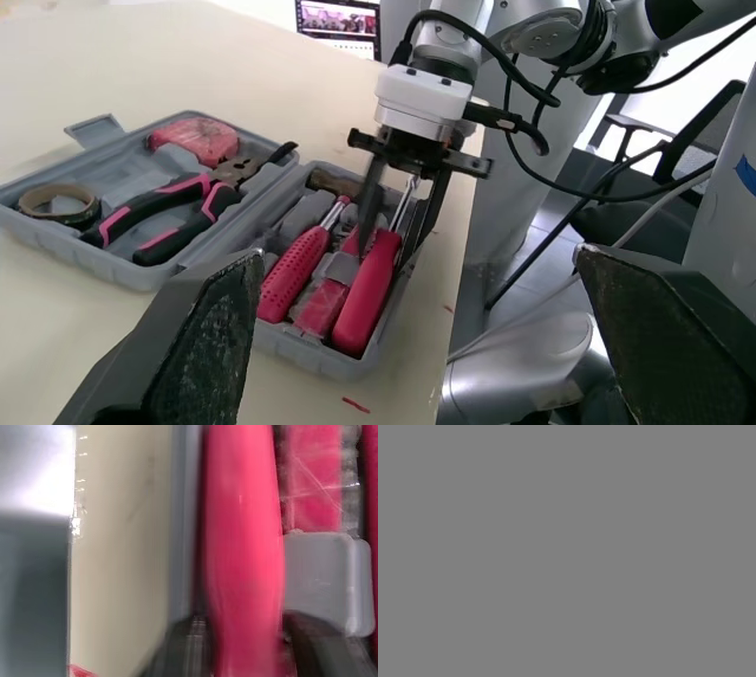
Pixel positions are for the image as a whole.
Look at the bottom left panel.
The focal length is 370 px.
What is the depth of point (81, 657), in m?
0.121
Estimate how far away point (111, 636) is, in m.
0.119
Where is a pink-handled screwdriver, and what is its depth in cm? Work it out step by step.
Position in the image: (240, 536)
Endpoints: (210, 618), (280, 618)
Size in pixels = 280 − 210 = 70 px
Physical size ≈ 1.8 cm
Depth = focal length × physical size / size in pixels = 370 × 1.8 / 70 = 9.5 cm
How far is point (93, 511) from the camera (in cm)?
12.3
